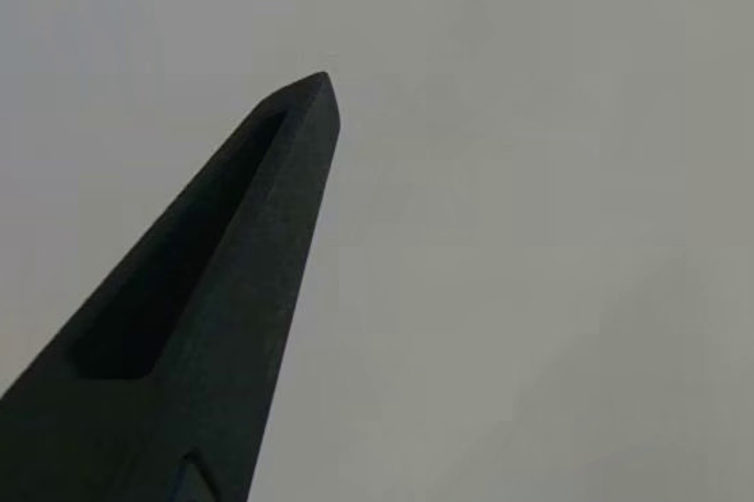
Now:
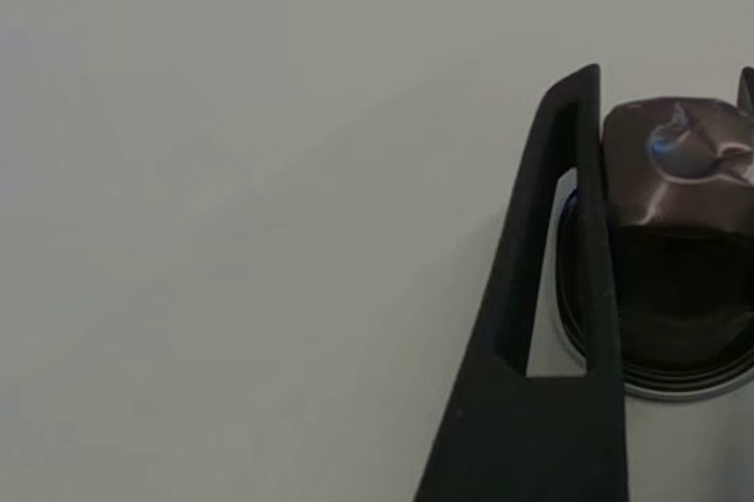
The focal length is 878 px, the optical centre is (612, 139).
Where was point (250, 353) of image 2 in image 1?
out of view
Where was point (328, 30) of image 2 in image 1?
out of view
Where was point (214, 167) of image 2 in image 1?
out of view
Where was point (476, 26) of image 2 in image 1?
out of view
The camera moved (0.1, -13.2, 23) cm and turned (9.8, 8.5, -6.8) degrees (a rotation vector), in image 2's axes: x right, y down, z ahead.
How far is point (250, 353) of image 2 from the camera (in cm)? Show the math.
Same point in image 1: out of view, so can't triangulate
Depth by eye ≈ 12.6 cm
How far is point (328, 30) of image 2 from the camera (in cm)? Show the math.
Same point in image 1: out of view, so can't triangulate
Depth by eye ≈ 16.1 cm
